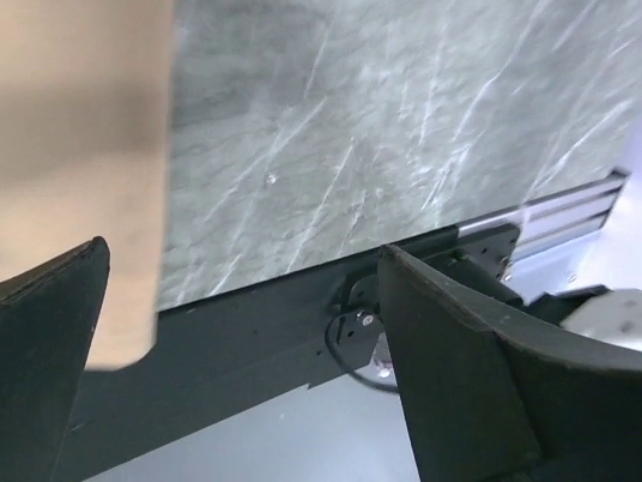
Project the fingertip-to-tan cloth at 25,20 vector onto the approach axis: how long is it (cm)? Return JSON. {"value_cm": 7.5}
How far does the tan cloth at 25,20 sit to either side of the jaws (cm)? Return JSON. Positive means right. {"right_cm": -8.0}
